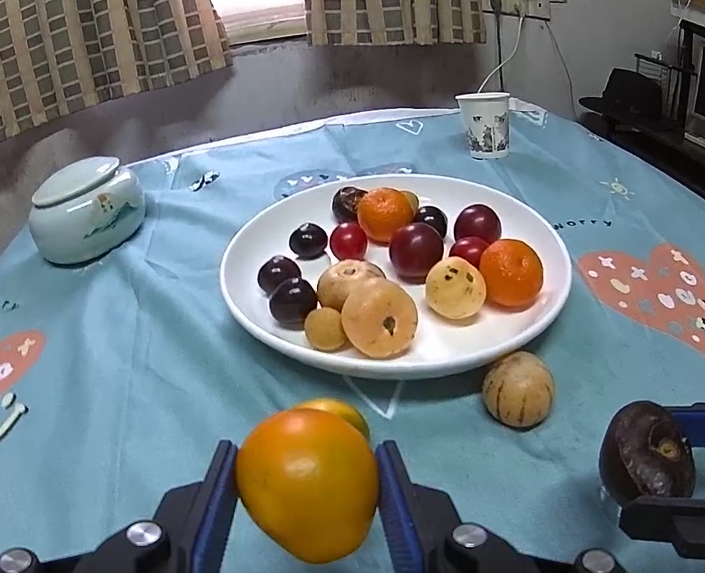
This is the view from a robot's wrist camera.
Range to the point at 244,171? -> About 53.8 cm.
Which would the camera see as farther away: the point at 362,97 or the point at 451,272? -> The point at 362,97.
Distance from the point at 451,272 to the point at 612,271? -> About 17.3 cm.
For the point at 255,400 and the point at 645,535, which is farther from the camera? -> The point at 255,400.
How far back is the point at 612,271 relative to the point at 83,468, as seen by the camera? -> About 12.7 cm.
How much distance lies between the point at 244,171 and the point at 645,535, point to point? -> About 54.1 cm.
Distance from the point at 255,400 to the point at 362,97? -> About 106.9 cm.
